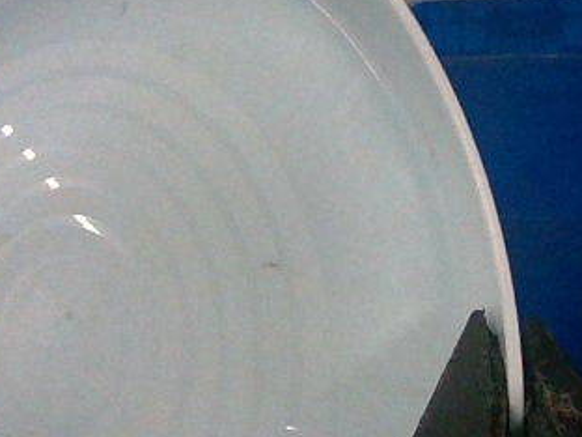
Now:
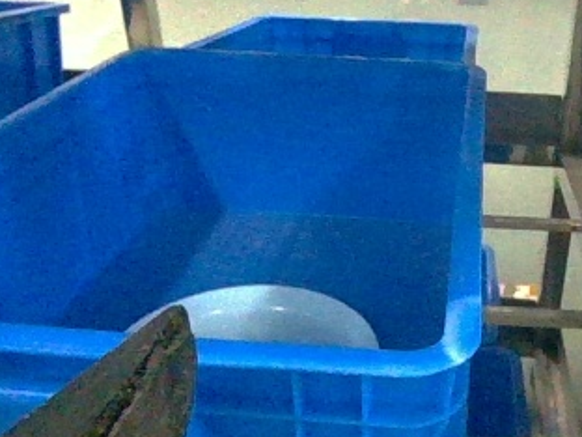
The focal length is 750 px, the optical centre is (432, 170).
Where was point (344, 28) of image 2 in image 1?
[494, 6]
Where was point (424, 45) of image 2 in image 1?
[581, 14]
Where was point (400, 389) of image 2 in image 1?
out of view
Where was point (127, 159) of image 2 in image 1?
hidden
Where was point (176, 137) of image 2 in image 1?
hidden
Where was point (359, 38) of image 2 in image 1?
[512, 15]
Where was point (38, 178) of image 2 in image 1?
hidden
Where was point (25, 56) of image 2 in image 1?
hidden
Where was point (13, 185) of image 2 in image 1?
hidden
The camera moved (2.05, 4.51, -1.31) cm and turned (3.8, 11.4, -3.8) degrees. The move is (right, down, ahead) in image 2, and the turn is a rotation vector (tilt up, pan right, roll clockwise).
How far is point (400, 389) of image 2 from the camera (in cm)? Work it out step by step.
Same point in image 1: out of view, so can't triangulate
Estimated depth ≈ 27.9 cm
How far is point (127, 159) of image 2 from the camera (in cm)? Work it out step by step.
Same point in image 1: hidden, so can't triangulate
Estimated depth ≈ 66.5 cm
